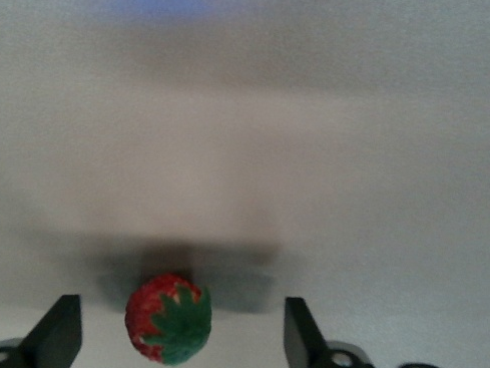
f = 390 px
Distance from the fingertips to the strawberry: 2.9 cm.
